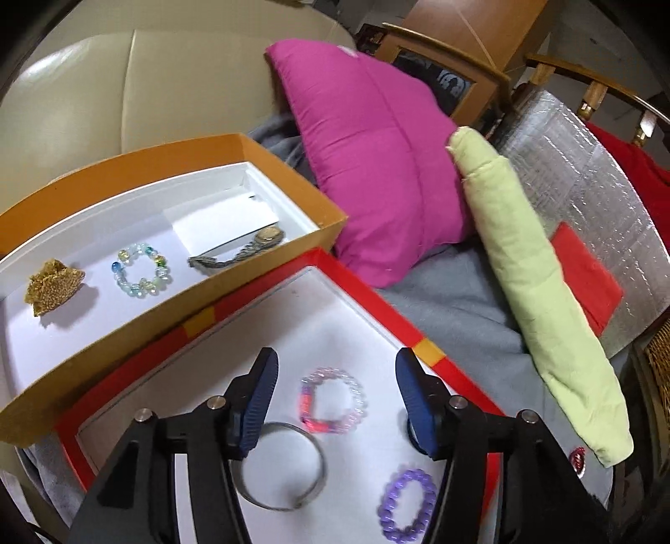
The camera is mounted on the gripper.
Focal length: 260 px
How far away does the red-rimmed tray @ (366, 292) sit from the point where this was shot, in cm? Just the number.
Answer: 22.4
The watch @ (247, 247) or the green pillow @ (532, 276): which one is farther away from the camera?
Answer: green pillow
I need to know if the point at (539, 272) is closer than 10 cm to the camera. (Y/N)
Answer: N
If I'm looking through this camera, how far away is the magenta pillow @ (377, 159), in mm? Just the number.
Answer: 256
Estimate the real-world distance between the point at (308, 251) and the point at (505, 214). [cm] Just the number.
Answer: 26.6
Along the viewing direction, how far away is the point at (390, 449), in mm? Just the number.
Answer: 162
